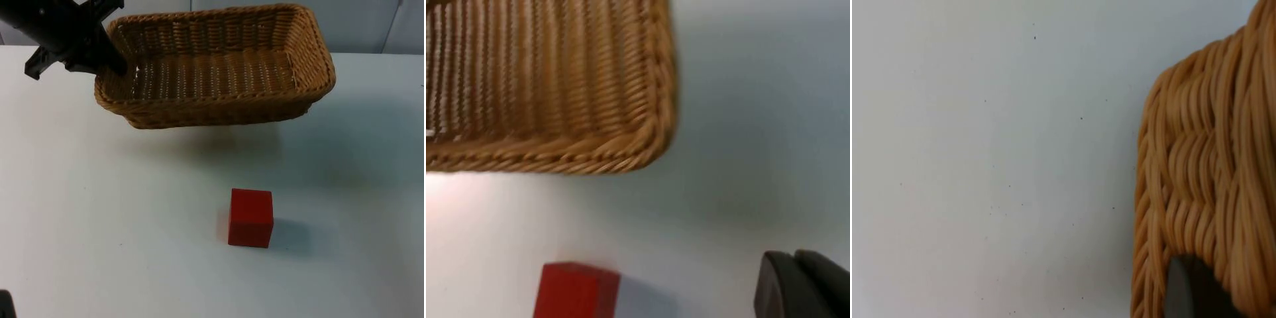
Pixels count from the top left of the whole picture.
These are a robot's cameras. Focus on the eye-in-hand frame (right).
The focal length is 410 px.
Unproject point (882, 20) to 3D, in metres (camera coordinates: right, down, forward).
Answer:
(-0.074, -0.059, 0.165)

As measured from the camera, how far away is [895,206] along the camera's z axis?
0.169 meters

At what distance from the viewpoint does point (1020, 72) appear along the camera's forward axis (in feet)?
0.663

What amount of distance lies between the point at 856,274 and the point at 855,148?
4.9cm

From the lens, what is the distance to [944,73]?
181 mm

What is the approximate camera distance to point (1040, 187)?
206 millimetres

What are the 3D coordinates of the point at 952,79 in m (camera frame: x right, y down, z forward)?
(-0.051, -0.039, 0.183)

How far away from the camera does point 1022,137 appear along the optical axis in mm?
202

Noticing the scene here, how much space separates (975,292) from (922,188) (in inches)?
2.19

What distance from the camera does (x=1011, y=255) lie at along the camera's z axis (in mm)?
201

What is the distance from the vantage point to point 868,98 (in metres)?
0.162

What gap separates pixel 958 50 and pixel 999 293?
11.6 centimetres

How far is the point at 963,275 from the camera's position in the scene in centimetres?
18.7

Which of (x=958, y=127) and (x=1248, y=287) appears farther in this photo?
(x=958, y=127)

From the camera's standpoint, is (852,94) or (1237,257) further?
(852,94)

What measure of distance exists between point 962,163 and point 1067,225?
0.063m

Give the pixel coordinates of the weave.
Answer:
[1209,186]
